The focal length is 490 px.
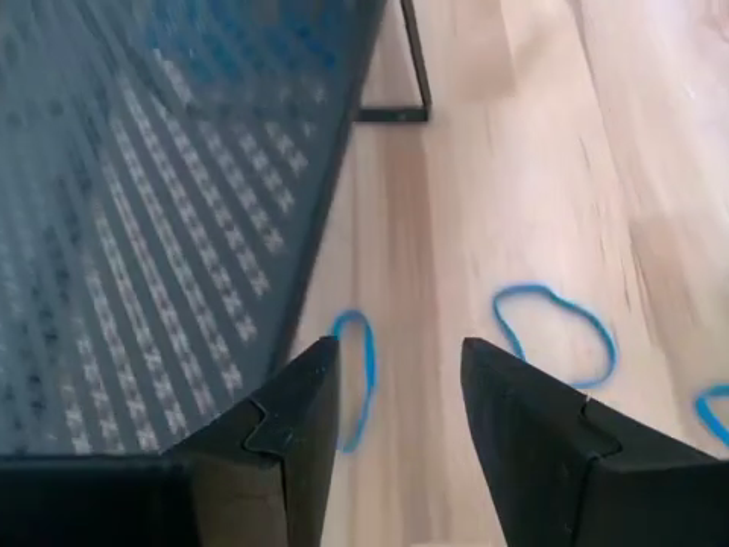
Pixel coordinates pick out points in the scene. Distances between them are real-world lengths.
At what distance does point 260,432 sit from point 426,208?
265 millimetres

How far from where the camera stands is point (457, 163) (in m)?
0.323

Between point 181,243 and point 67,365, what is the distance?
0.060m

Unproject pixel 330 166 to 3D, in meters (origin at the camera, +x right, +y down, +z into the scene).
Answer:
(-0.012, -0.037, 0.171)

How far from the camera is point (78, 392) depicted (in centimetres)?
16.9

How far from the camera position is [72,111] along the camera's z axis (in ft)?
0.730

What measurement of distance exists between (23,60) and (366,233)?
8.16 inches

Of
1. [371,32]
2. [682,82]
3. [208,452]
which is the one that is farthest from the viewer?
[682,82]

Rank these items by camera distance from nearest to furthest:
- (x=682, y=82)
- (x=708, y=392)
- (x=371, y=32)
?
(x=371, y=32) < (x=708, y=392) < (x=682, y=82)

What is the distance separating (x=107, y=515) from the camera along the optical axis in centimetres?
3.5

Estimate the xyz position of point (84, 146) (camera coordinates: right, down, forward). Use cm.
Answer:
(-12.2, -5.5, 21.2)

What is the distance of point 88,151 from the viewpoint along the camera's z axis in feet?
0.690

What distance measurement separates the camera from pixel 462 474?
0.829 ft

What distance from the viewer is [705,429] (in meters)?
0.232

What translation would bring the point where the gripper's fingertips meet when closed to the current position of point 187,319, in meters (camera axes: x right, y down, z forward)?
(-0.070, -0.004, 0.058)

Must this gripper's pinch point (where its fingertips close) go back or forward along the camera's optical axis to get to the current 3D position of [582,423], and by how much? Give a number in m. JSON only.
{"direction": "back", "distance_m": 0.042}

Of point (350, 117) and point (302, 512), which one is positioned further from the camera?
point (350, 117)

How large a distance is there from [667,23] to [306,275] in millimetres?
316

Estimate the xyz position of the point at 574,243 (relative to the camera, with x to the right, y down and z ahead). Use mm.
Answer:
(121, -17, 283)

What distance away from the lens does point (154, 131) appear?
20.3 centimetres

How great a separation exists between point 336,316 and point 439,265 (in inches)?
2.79

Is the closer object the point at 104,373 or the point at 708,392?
the point at 104,373

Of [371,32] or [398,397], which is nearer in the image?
[371,32]

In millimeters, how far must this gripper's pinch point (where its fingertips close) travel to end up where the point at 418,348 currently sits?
177

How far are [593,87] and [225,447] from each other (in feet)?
1.106

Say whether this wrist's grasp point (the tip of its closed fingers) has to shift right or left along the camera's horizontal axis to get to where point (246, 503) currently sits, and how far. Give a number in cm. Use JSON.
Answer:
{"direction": "left", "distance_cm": 2.0}

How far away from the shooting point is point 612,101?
0.311m
